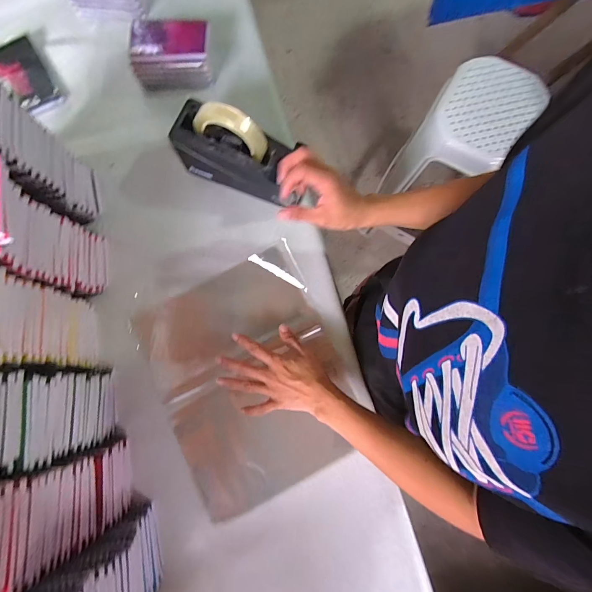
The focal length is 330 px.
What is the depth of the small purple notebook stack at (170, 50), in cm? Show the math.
Edge pixels: (129, 54), (208, 54)
Actual span ≈ 13.8 cm
Apparent span = 208 - 129 = 79 px
Distance = focal length * actual span / apparent span = 330 * 13.8 / 79 = 57.6 cm
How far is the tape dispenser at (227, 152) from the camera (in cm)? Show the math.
Edge pixels: (171, 146), (302, 196)
Actual span ≈ 20.5 cm
Apparent span = sqrt((302 - 171)^2 + (196 - 146)^2) = 140 px
Distance = focal length * actual span / apparent span = 330 * 20.5 / 140 = 48.3 cm
